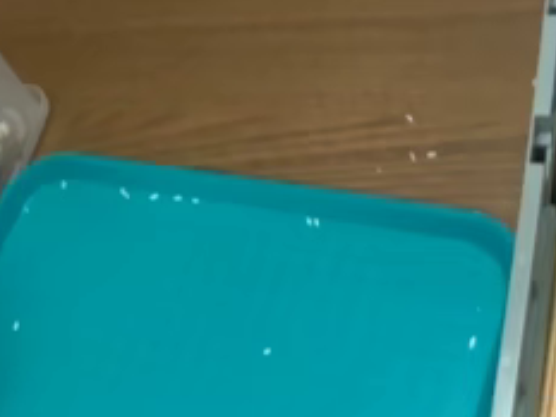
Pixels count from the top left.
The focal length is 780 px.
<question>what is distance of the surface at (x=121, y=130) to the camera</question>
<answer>roughly 64.2 cm</answer>
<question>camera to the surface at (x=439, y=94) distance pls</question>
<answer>roughly 55.3 cm</answer>
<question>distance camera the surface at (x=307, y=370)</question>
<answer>roughly 47.7 cm</answer>
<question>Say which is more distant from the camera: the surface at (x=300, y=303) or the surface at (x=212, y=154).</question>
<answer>the surface at (x=212, y=154)</answer>
